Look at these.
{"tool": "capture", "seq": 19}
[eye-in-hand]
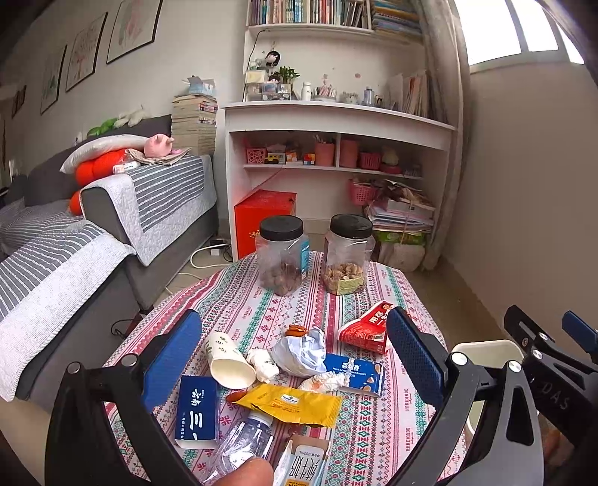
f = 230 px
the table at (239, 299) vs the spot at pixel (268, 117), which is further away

The spot at pixel (268, 117) is more distant.

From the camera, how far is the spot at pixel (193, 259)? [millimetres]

It's about 1122 mm away.

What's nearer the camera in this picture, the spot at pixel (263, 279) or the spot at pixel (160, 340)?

Going with the spot at pixel (160, 340).

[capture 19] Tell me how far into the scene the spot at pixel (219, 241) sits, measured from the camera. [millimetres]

Roughly 1243 mm.

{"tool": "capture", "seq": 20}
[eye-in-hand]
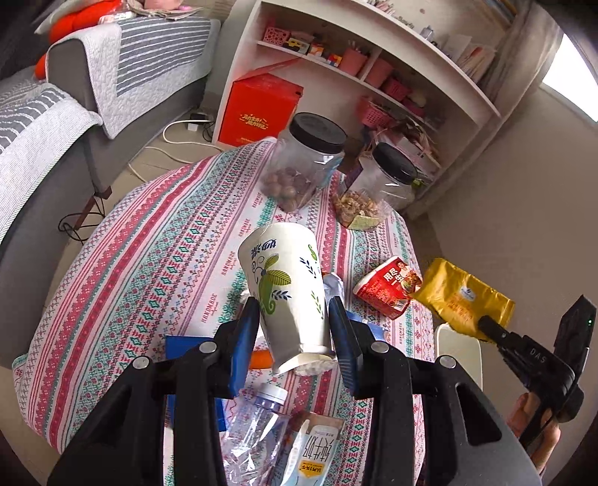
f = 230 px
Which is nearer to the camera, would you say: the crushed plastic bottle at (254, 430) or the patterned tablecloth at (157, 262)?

Closer: the crushed plastic bottle

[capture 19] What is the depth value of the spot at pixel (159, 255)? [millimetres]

Roughly 801 mm from the viewpoint.

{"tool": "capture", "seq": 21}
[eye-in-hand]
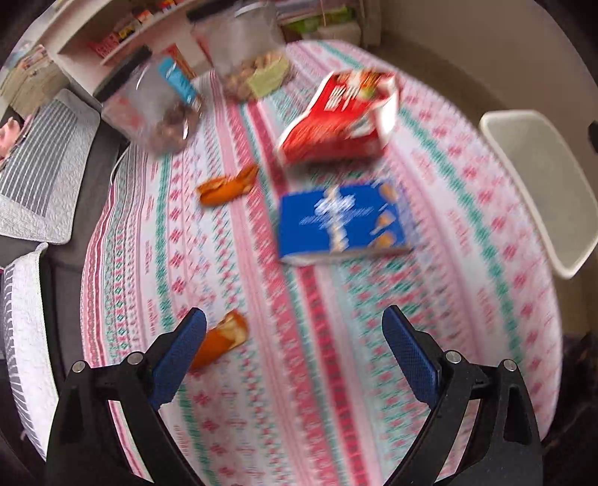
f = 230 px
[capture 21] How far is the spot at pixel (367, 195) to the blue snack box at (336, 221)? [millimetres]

I'd say 32 mm.

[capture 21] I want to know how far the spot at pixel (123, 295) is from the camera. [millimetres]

229 mm, roughly.

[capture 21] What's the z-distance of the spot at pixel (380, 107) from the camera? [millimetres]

It's about 139 mm away.

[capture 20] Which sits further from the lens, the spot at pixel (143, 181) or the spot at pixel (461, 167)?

Farther: the spot at pixel (461, 167)

